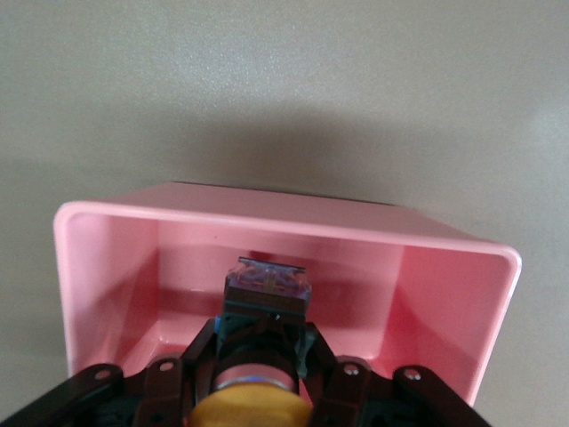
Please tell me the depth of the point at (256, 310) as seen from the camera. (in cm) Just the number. 13.6
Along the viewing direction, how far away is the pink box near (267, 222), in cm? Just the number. 10.6
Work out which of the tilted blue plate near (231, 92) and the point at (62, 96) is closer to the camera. Can't see any tilted blue plate
